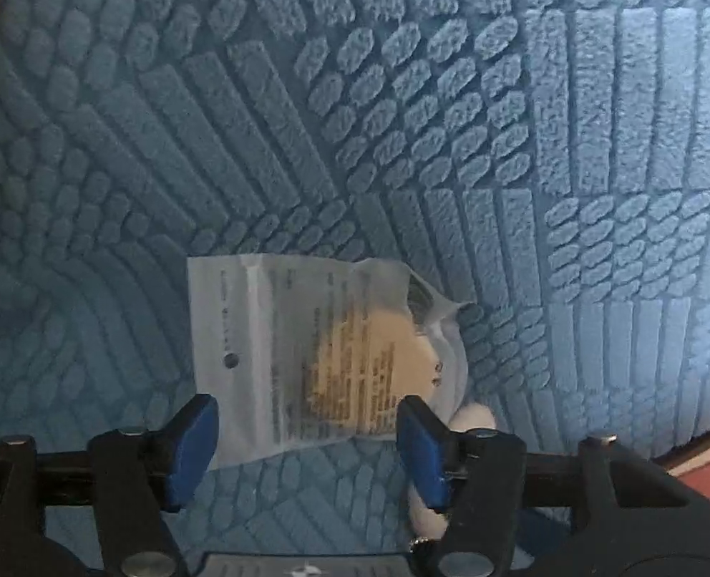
**Question:** Report the depth value at the spot at pixel (94, 82).
a) 6.6 centimeters
b) 11.3 centimeters
c) 19.4 centimeters
**Answer:** b

**Question:** Depth reading at the spot at pixel (508, 545)?
a) 6.6 centimeters
b) 3.5 centimeters
c) 23.6 centimeters
d) 12.5 centimeters
**Answer:** a

**Question:** In this picture, how far from the camera is the spot at pixel (402, 206)?
a) 16.4 centimeters
b) 7.5 centimeters
c) 36.1 centimeters
**Answer:** a

**Question:** What's the camera depth reading for the spot at pixel (578, 217)?
a) 27.9 centimeters
b) 16.0 centimeters
**Answer:** b

